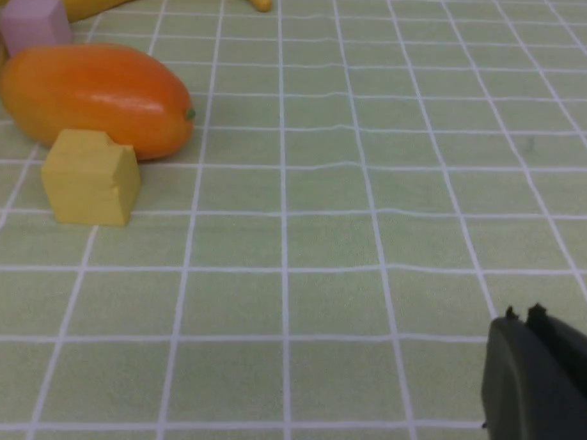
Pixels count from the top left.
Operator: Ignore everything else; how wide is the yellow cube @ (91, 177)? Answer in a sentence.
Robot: The span of the yellow cube @ (91, 177) from edge to edge is 5.1 cm.
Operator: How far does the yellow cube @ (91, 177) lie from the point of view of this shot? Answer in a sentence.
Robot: The yellow cube @ (91, 177) is at a depth of 28.3 cm.
